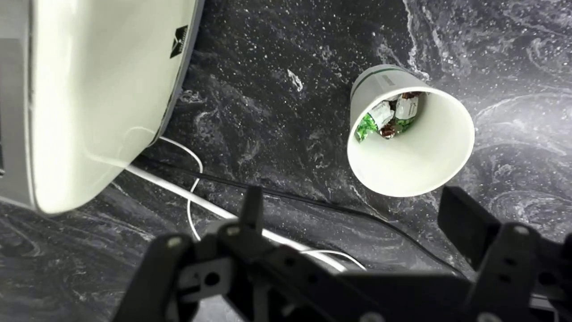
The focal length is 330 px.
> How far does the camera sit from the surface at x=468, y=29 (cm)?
29.4 centimeters
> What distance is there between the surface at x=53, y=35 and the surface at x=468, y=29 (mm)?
311 millimeters
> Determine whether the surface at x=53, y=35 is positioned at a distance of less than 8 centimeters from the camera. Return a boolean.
false
